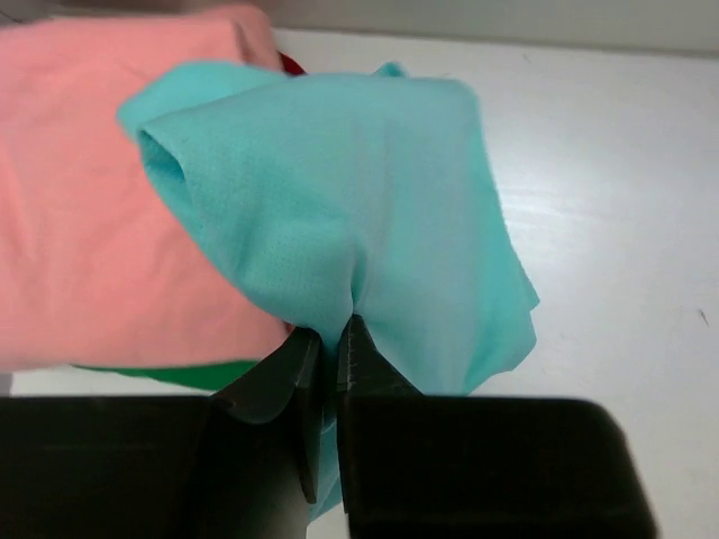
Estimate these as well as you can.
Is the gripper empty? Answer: No, it's gripping something.
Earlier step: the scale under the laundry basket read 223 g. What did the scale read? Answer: The scale read 223 g.
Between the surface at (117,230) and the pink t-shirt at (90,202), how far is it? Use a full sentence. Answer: The actual distance between the pink t-shirt at (90,202) and the surface at (117,230) is close to 2.2 centimeters.
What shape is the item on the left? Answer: Roughly rectangular
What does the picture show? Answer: A black gripper pinches a turquoise cloth above a white surface, with pink fabric on the left and bits of green and red fabric showing beneath.
